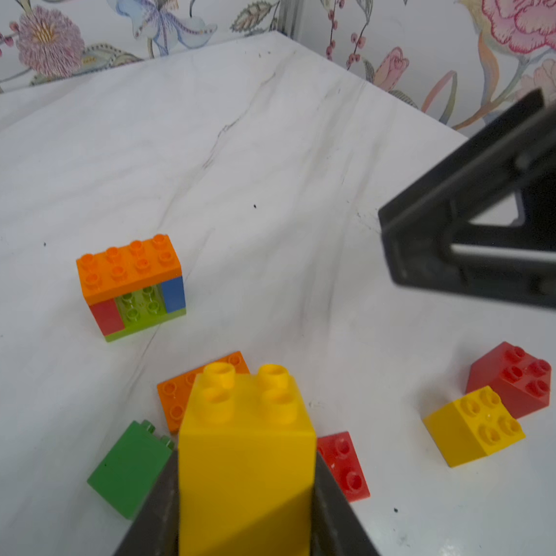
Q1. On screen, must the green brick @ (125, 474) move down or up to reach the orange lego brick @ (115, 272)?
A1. Up

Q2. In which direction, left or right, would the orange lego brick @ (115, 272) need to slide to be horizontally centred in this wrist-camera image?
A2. Right

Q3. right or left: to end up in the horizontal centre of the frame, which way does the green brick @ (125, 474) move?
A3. Right

